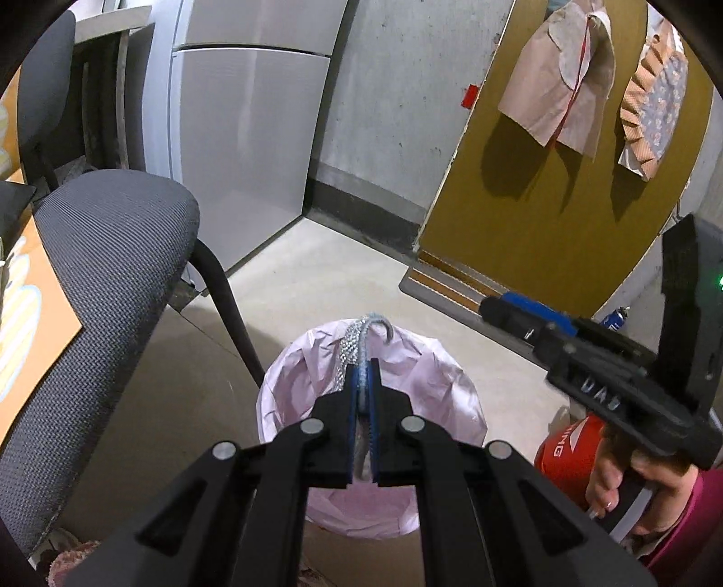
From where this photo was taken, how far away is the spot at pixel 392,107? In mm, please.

approx. 701 mm

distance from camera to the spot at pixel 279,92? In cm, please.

approx. 50.9 cm

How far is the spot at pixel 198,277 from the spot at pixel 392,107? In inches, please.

approx. 29.6 in

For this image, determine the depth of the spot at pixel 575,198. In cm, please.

approx. 57.3 cm

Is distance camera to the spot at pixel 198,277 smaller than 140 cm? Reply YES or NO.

YES

